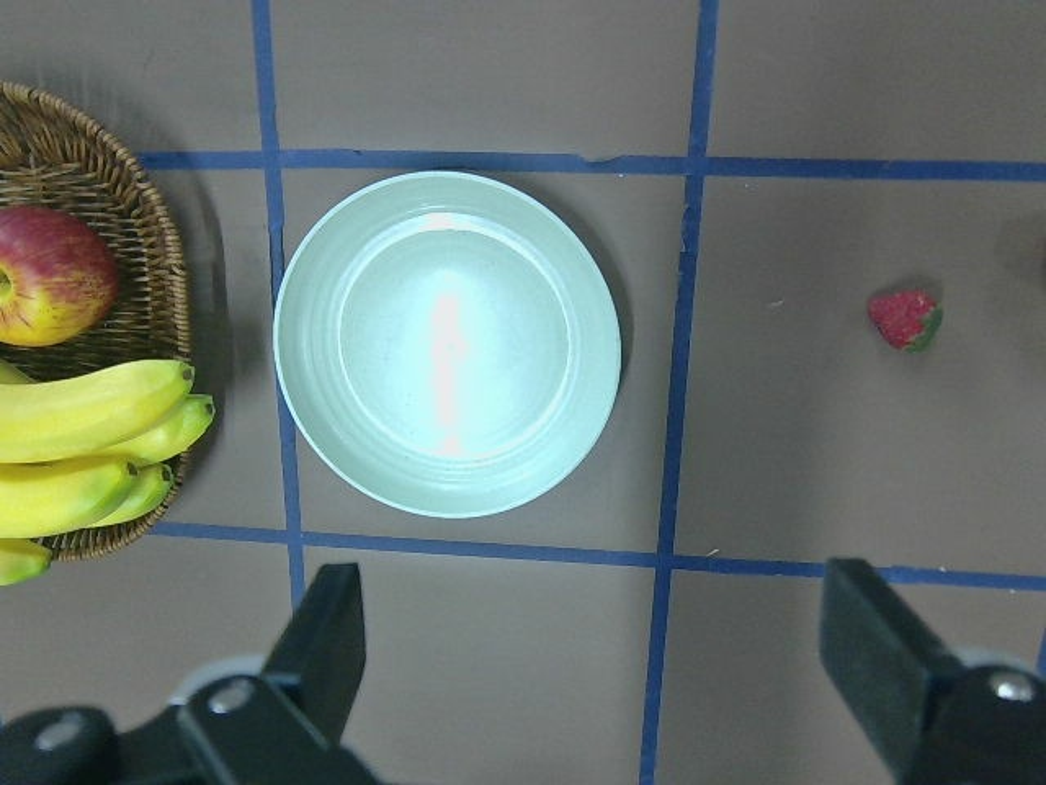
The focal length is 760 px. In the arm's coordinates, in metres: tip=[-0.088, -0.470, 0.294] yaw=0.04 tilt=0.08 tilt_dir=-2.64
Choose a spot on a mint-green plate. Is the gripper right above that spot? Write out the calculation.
Mint-green plate: pixel (448, 339)
Where the gripper would land: (604, 341)
Gap right in the image ≈ -0.091 m
Gap up in the image ≈ 0.000 m
Image right, in the arm's axes = (cos(yaw), sin(yaw)) = (cos(0.04), sin(0.04)) = (0.999, 0.040)
Image up, in the arm's axes = (-sin(yaw), cos(yaw)) = (-0.040, 0.999)
Move = gap right · image right + gap up · image up = -0.091 · (0.999, 0.040) + 0.000 · (-0.040, 0.999) = (-0.091, -0.004) m
Target = tip + move = (-0.088, -0.470) + (-0.091, -0.004) = (-0.179, -0.474) m
Length of the move = √((-0.091)² + (-0.004)²) = 0.091 m
Lined up (within 0.02 m)? 0.091 ≥ 0.02, so no
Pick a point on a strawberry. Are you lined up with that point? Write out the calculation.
Strawberry: pixel (906, 318)
Where the gripper would land: (604, 341)
Gap right in the image ≈ 0.158 m
Gap up in the image ≈ 0.014 m
Image right, in the arm's axes = (cos(yaw), sin(yaw)) = (cos(0.04), sin(0.04)) = (0.999, 0.040)
Image up, in the arm's axes = (-sin(yaw), cos(yaw)) = (-0.040, 0.999)
Move = gap right · image right + gap up · image up = 0.158 · (0.999, 0.040) + 0.014 · (-0.040, 0.999) = (0.157, 0.020) m
Target = tip + move = (-0.088, -0.470) + (0.157, 0.020) = (0.069, -0.450) m
Length of the move = √(0.157² + 0.020²) = 0.158 m
Lined up (within 0.02 m)? 0.158 ≥ 0.02, so no
